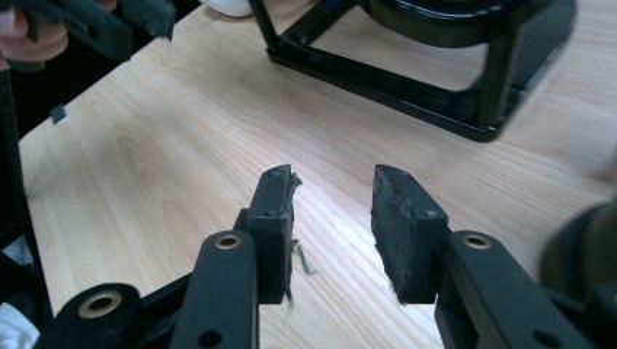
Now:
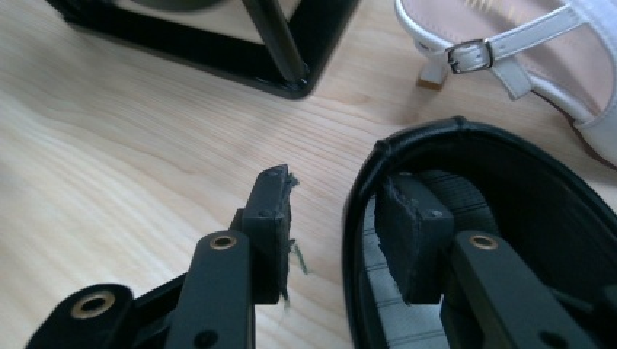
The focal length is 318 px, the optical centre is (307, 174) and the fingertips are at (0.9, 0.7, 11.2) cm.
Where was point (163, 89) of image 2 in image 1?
[348, 114]
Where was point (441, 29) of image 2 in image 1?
out of view
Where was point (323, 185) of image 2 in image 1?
[510, 220]
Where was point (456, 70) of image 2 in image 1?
out of view
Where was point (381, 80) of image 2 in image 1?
[576, 138]
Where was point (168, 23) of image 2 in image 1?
[360, 64]
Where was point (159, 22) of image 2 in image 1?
[351, 62]
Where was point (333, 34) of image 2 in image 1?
[524, 93]
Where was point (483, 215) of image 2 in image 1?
out of view
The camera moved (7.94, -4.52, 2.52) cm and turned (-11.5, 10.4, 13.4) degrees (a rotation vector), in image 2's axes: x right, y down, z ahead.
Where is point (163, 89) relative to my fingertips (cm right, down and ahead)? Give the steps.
In image 1: (348, 114)
Lens distortion: small
With the camera's turn undone = (348, 114) rotated by (11.5, -10.4, -13.4) degrees = (267, 43)
Shift in x = 267 - 163 = 104 px
Pixels from centre = 267 - 307 = -40 px
Depth = (focal length · move right - pixels from centre · move ahead) / shift = (318 · 7.94 - (-40) · 2.52) / 104 = (2524.92 - (-100.8)) / 104 = 2625.72 / 104 = 25.2 cm
Right of the camera = (x - centre x) · depth / focal length = (163 - 307) · 25.2 / 318 = -11.4 cm
Down from the camera = (y - centre y) · depth / focal length = (89 - 174) · 25.2 / 318 = -6.7 cm
From the fingertips = (right, down, depth) - fingertips = (-11.4, -6.7, 25.2) - (0.9, 0.7, 11.2) = (-12.3, -7.4, 14.0) cm
Between the fingers? no
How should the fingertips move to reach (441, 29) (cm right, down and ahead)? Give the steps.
In image 1: out of view, so can't triangulate
Estimated depth ≈ 13.1 cm
Right of the camera = (x - centre x) · depth / focal length = (441 - 307) · 13.1 / 318 = 5.5 cm
Down from the camera = (y - centre y) · depth / focal length = (29 - 174) · 13.1 / 318 = -6.0 cm
From the fingertips = (right, down, depth) - fingertips = (5.5, -6.0, 13.1) - (0.9, 0.7, 11.2) = (4.6, -6.7, 1.9) cm
Between the fingers? no
